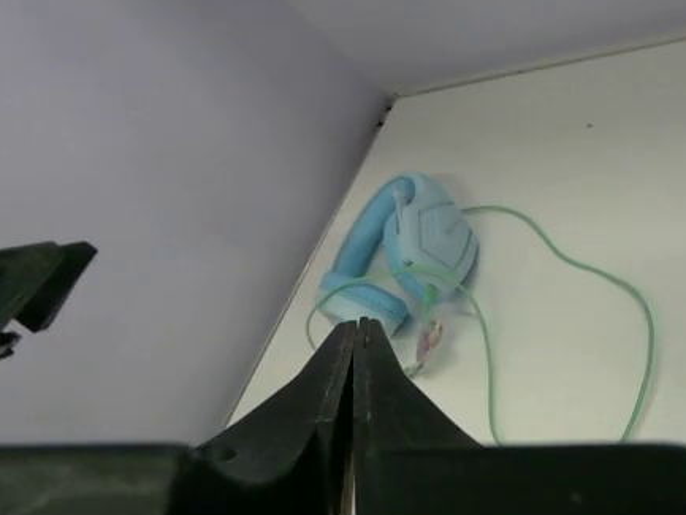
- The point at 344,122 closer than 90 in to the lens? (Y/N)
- Y
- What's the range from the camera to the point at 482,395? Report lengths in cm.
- 53.7 cm
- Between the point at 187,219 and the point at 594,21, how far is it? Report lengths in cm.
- 55.3 cm
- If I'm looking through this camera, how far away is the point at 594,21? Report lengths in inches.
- 25.2 in
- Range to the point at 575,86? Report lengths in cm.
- 65.4 cm
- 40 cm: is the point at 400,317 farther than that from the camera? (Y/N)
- Y
